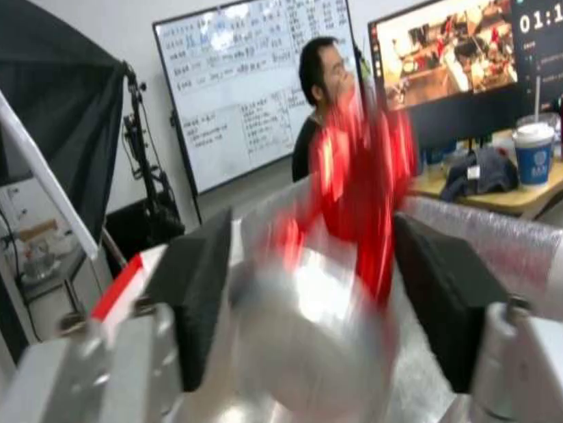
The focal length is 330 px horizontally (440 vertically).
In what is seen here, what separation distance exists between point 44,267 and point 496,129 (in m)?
1.98

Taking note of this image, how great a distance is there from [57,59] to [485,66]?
4.379 feet

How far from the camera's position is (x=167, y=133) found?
2.31 metres

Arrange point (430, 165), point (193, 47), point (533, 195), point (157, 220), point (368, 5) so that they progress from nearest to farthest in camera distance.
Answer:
point (533, 195) → point (430, 165) → point (157, 220) → point (193, 47) → point (368, 5)

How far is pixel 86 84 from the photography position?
1054mm

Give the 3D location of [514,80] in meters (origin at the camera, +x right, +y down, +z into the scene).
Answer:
(0.742, -0.313, 1.044)

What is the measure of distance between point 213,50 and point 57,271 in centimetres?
140.4

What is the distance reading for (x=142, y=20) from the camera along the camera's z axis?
7.241 ft

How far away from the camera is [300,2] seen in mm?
2487

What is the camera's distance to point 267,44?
241.8 centimetres

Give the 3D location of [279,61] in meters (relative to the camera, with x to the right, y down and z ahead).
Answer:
(-0.015, -0.824, 2.459)

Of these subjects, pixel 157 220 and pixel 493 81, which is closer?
pixel 493 81

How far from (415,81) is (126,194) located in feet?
6.69

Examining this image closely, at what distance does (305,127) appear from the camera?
5.452 feet

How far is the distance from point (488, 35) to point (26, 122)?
1.40 m

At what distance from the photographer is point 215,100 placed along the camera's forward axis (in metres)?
2.33

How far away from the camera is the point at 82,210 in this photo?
102.3 centimetres

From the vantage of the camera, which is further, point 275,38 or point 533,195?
point 275,38

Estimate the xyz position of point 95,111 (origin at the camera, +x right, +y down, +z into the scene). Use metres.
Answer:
(-0.599, -0.241, 1.073)

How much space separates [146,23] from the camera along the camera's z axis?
221.6 centimetres

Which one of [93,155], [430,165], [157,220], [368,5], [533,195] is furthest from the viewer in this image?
[368,5]

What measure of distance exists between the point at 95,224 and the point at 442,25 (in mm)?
1222
